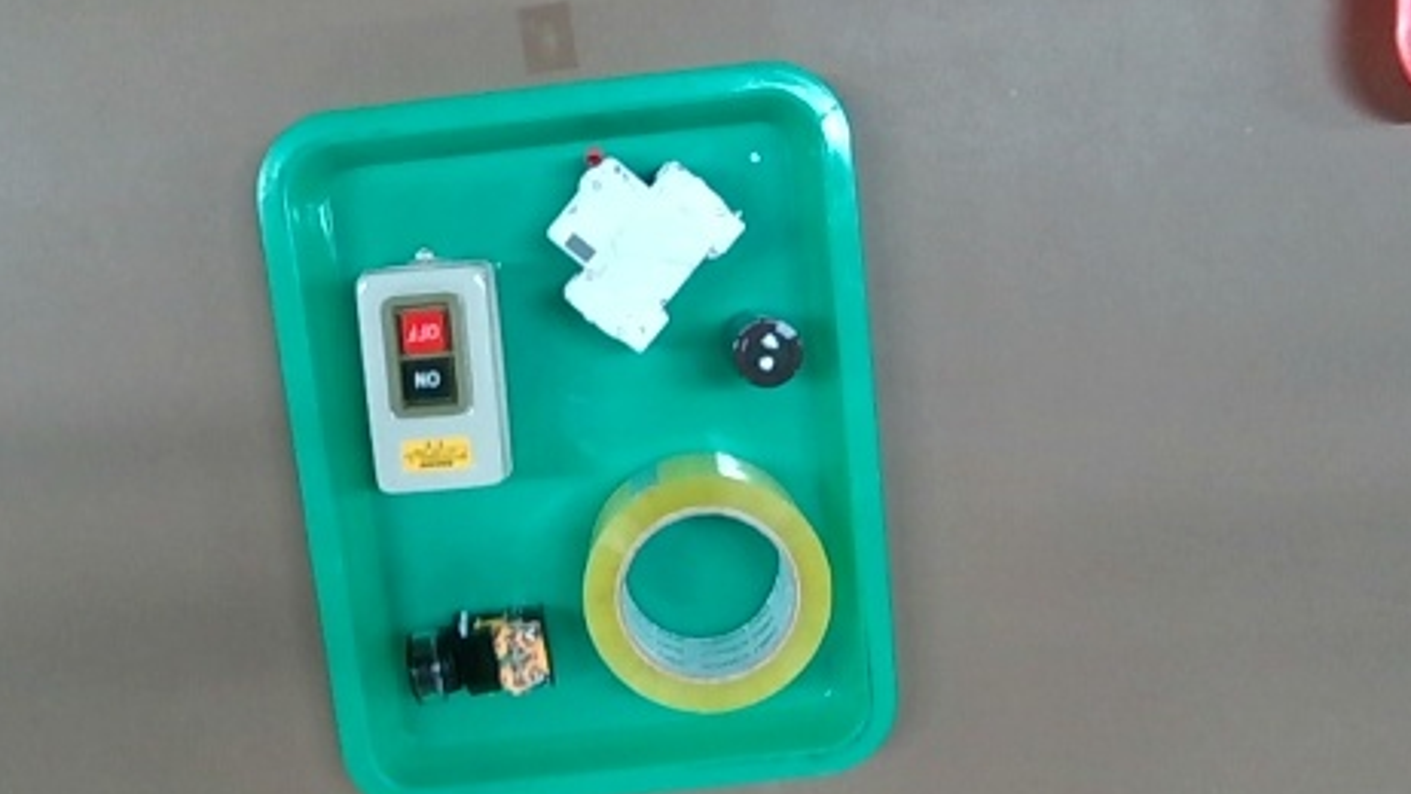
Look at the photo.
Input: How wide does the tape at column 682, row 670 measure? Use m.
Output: 0.11 m
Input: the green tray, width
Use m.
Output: 0.26 m
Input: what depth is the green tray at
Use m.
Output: 0.55 m
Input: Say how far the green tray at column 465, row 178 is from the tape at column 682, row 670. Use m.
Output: 0.25 m
